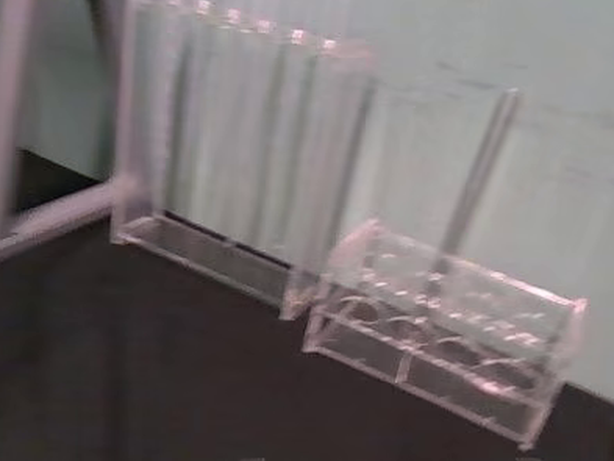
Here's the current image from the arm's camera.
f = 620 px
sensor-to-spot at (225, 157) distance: 50.4 centimeters.
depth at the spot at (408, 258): 44.7 centimeters.
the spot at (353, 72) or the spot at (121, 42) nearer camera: The spot at (353, 72).
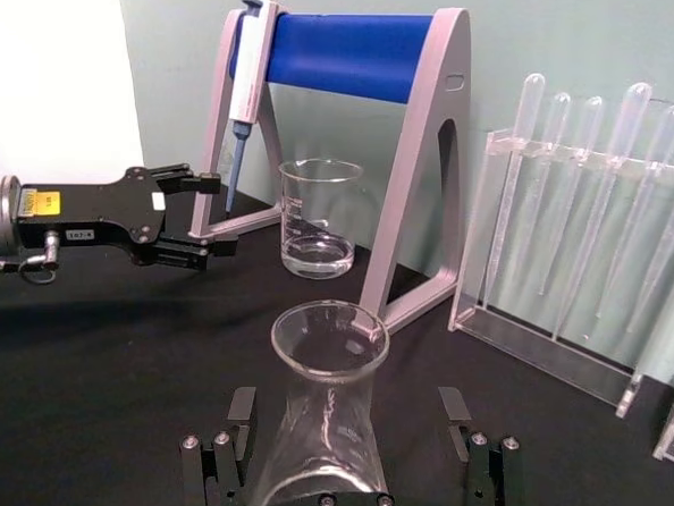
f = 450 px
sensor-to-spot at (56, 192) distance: 31.6 centimeters.
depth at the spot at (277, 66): 45.8 centimeters.
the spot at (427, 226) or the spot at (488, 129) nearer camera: The spot at (488, 129).
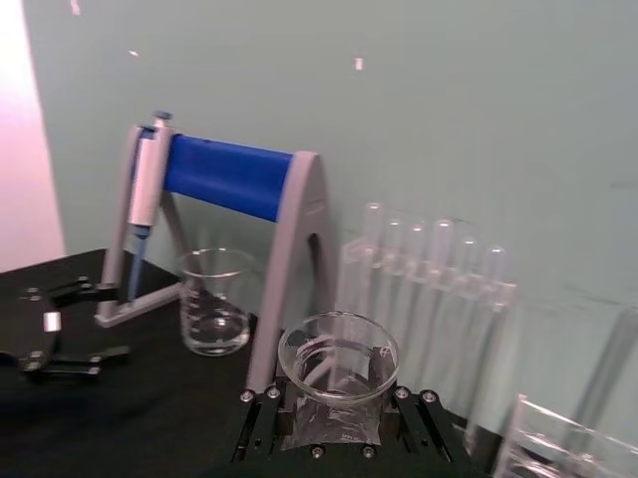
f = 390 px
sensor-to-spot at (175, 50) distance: 57.1 centimeters.
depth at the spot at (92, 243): 90.6 centimeters.
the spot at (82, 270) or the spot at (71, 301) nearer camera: The spot at (71, 301).
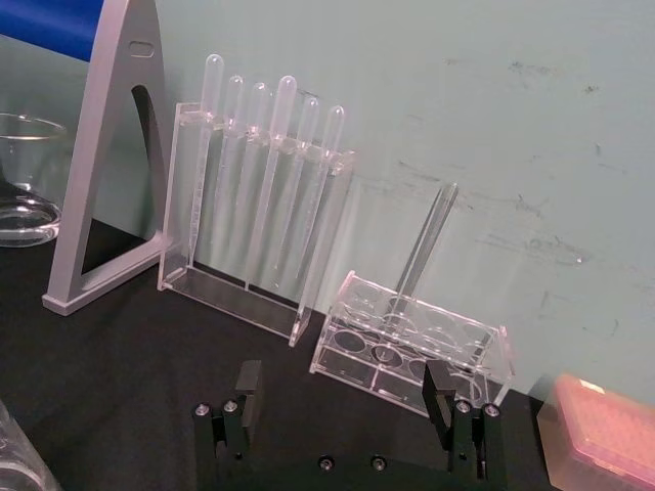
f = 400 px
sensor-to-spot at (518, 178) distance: 34.1 centimeters.
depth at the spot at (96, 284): 37.0 centimeters.
